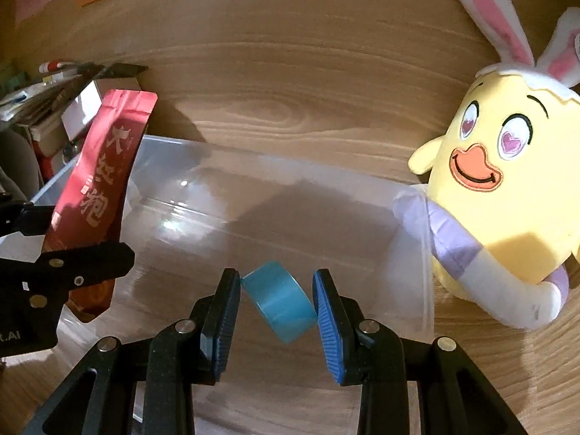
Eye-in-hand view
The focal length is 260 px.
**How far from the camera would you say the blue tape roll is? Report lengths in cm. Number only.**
10.3

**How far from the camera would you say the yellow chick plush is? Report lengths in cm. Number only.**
11.3

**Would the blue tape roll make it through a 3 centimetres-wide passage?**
yes

